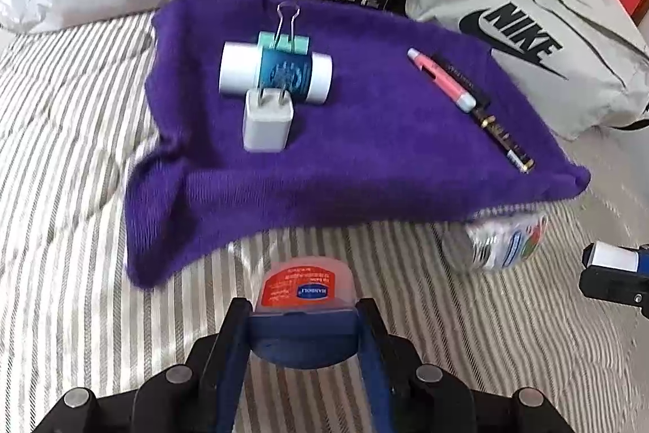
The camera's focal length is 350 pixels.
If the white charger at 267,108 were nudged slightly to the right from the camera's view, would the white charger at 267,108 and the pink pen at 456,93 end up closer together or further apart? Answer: closer together
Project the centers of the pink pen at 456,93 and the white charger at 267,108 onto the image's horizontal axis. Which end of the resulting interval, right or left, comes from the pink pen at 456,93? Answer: right
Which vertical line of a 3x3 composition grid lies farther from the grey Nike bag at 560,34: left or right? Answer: left
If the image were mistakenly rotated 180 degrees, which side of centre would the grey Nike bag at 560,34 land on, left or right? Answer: left
